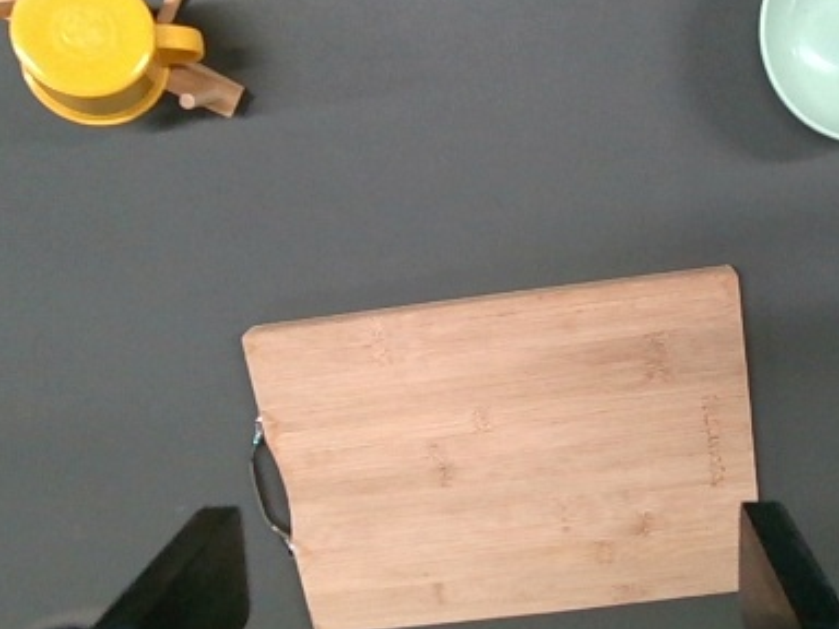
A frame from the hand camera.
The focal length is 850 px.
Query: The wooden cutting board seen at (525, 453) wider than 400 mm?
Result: nope
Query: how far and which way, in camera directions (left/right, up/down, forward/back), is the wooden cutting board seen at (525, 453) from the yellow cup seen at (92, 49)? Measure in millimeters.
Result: right by 219, down by 245, forward by 149
